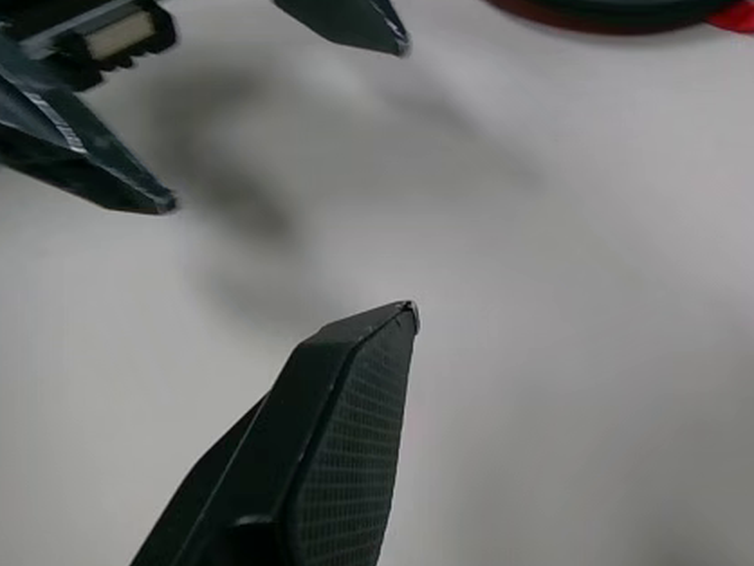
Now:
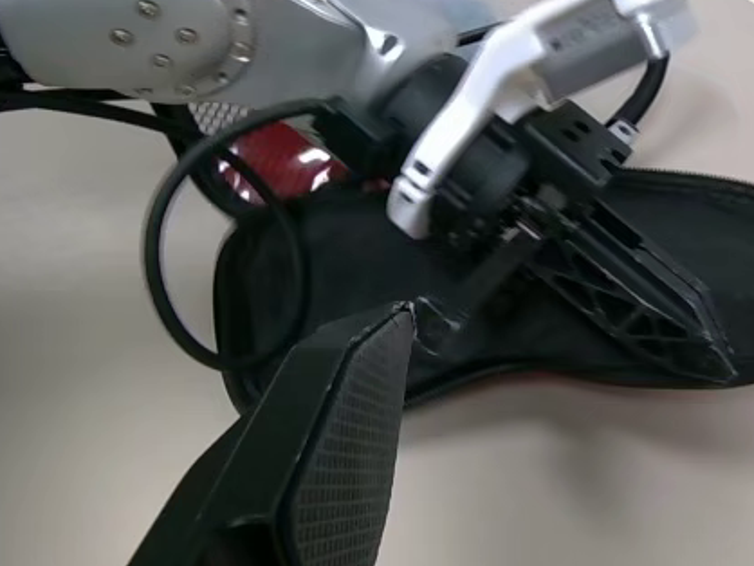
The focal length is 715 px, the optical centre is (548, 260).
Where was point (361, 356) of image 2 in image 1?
on the gripper
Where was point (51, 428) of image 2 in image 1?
[51, 385]
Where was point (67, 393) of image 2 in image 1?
[70, 343]
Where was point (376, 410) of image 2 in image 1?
on the gripper
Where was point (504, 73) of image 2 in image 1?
out of view
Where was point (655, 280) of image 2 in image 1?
moved
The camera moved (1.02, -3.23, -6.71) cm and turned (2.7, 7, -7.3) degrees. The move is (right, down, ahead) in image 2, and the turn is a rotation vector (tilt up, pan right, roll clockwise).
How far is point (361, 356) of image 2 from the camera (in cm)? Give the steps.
Match in image 1: it moves with the camera, so can't triangulate
Depth ≈ 8.1 cm
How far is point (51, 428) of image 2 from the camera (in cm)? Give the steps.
Match in image 1: (51, 385)
Lens distortion: small
Without the rotation = (51, 385) rotated by (-2.7, -7, 7.3) degrees = (-112, 357)
Disparity in x = -112 - 51 = -163 px
Pixels from centre = -112 - 548 = -660 px
Depth = (focal length × move right - pixels from centre × move ahead) / disparity = (715 × 1.02 - (-660) × (-6.71)) / (-163) = (729.3 - 4428.6) / (-163) = -3699.3 / (-163) = 22.7 cm
